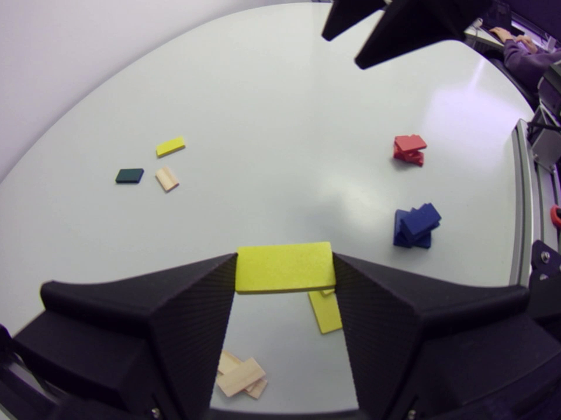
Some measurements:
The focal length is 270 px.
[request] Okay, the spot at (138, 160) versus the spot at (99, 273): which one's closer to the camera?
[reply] The spot at (99, 273).
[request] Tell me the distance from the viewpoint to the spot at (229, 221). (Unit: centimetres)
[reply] 28.1 centimeters.
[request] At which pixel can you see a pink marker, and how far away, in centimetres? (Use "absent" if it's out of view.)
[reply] absent
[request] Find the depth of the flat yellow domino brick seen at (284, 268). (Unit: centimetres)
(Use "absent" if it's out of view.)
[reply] 13.4 centimeters.
